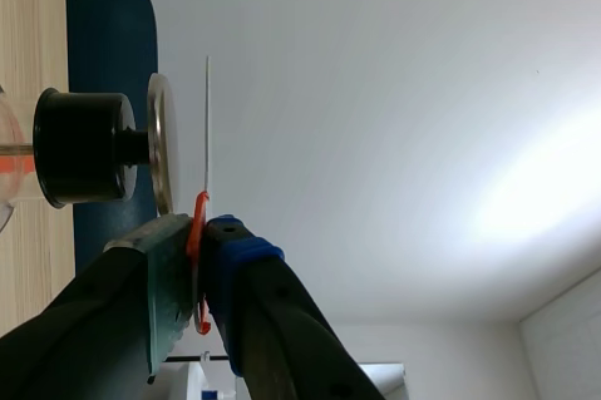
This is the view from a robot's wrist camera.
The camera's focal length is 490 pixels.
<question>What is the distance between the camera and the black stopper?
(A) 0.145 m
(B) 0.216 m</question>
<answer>(A) 0.145 m</answer>
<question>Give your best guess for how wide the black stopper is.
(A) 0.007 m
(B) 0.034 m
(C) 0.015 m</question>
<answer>(B) 0.034 m</answer>
